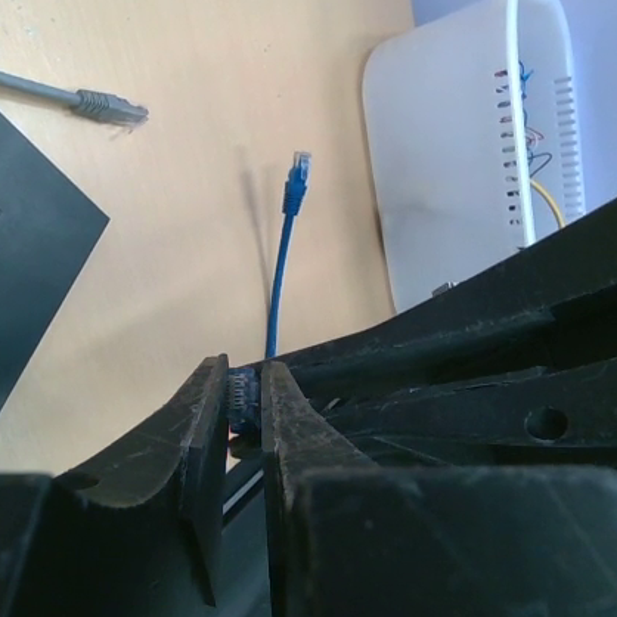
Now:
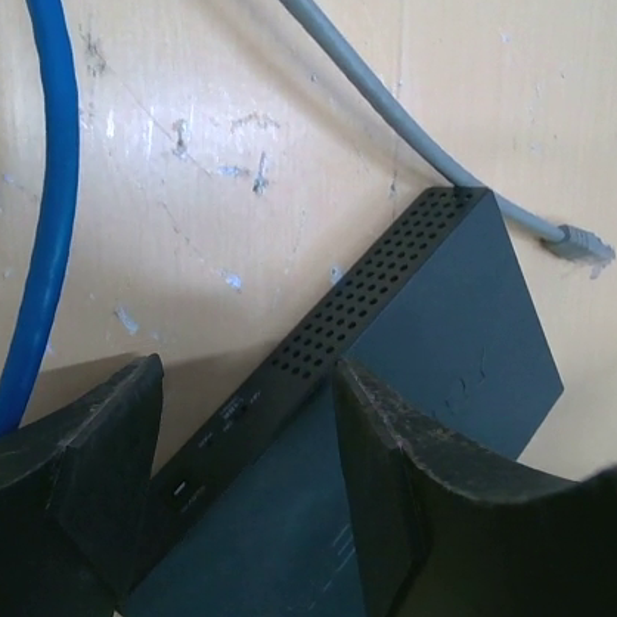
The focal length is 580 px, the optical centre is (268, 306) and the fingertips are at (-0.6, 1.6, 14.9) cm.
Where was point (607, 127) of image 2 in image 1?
[112, 10]
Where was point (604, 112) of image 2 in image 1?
out of view
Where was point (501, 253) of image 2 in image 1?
out of view
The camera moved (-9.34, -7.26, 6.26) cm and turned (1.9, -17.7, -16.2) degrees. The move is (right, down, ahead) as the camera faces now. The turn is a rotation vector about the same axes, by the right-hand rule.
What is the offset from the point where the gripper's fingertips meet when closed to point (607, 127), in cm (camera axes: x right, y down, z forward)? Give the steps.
In image 1: (112, 10)
Lens distortion: small
With the camera's turn undone = (112, 10) rotated by (-1.9, 17.7, 16.2) degrees = (376, 31)
Parallax in x = 376 - 607 = -231 px
Pixels from centre = 376 - 268 = 108 px
Depth = (focal length * move right - pixels from centre * move ahead) / parallax = (580 * (-9.34) - 108 * 6.26) / (-231) = (-5417.2 - 676.08) / (-231) = -6093.28 / (-231) = 26.4 cm
Right of the camera ≈ 15.7 cm
Down from the camera ≈ -8.3 cm
From the fingertips = (right, down, depth) - fingertips = (15.7, -8.3, 26.4) - (-0.6, 1.6, 14.9) = (16.3, -9.9, 11.5) cm
If I closed now, would that point be between the fingertips? no
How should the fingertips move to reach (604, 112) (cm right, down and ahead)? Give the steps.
In image 1: out of view, so can't triangulate
Depth ≈ 25.6 cm
Right of the camera ≈ 15.0 cm
Down from the camera ≈ -8.7 cm
From the fingertips = (right, down, depth) - fingertips = (15.0, -8.7, 25.6) - (-0.6, 1.6, 14.9) = (15.6, -10.3, 10.7) cm
If I closed now, would that point be between the fingertips? no
